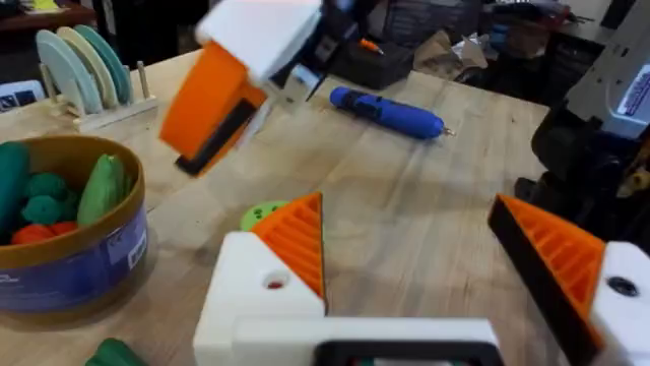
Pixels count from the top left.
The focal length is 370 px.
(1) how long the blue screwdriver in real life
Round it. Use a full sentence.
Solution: Lengthwise, the blue screwdriver comes in at around 23 centimetres.
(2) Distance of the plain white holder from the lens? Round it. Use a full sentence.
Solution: Measured from the camera, the plain white holder is 51 centimetres away.
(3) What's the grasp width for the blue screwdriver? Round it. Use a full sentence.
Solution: From the image, the width of the blue screwdriver is estimated at 5 centimetres.
